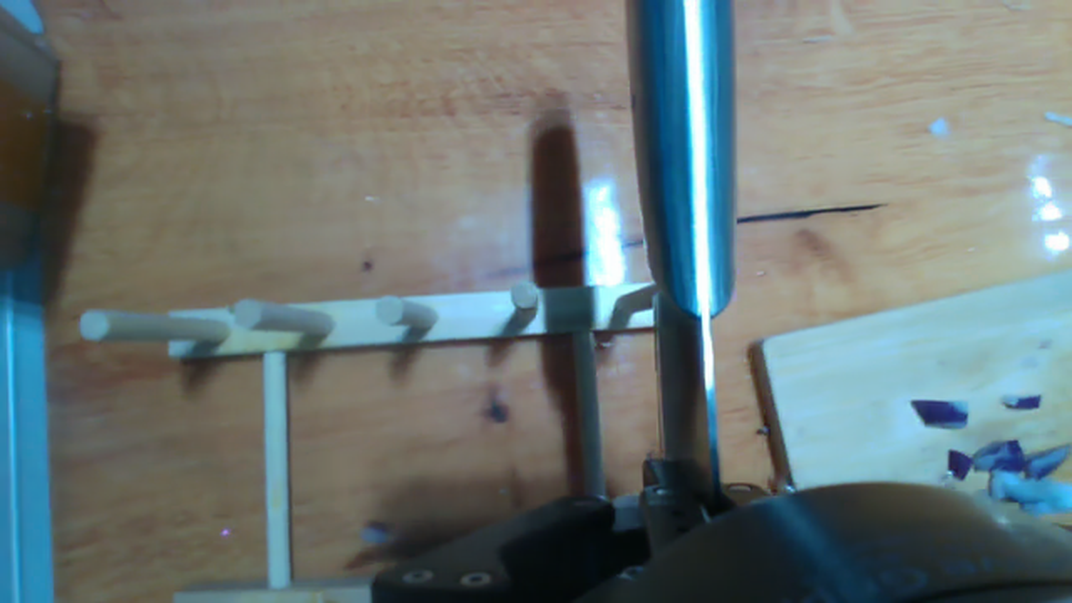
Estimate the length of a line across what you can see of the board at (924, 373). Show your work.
Physical size: about 7.0 cm
Opposite edges: (910, 307), (946, 471)
Apparent size = sqrt((946 - 910)^2 + (471 - 307)^2) = 168 px
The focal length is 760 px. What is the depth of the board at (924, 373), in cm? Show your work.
Distance = focal length * physical size / apparent size = 760 * 7.0 / 168 = 31.7 cm
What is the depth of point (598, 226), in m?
0.342
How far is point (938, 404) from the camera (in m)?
0.323
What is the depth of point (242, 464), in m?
0.328
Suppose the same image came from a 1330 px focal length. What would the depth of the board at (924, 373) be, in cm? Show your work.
Distance = focal length * physical size / apparent size = 1330 * 7.0 / 168 = 55.4 cm
